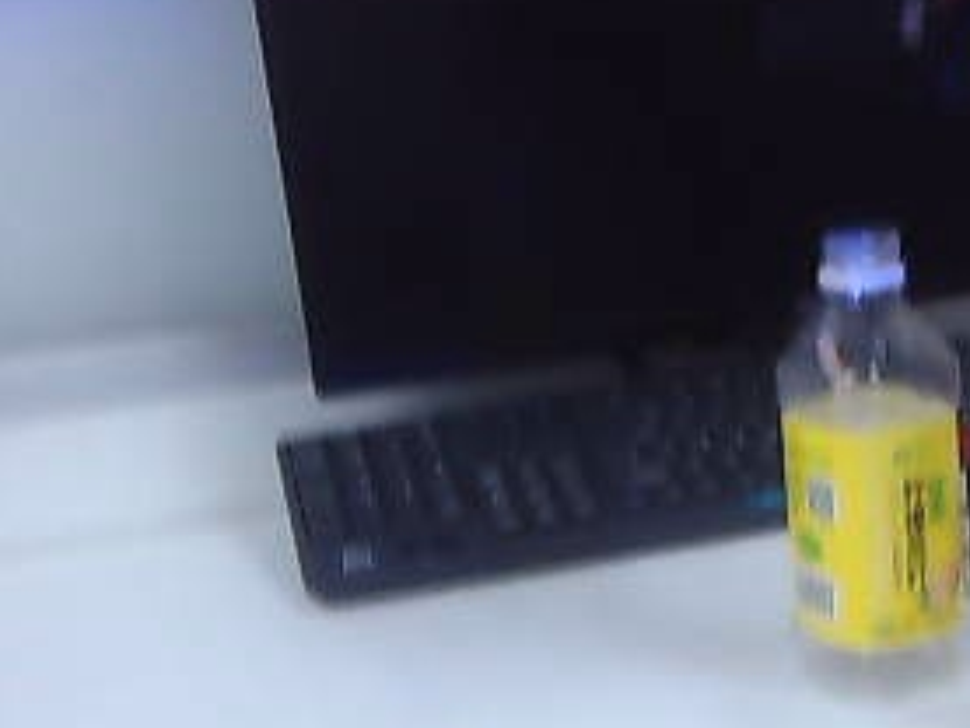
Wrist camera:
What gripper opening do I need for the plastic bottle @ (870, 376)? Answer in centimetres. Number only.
6.3
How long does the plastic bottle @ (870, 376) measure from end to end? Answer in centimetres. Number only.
15.7
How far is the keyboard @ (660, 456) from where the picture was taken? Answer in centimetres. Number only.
82.8
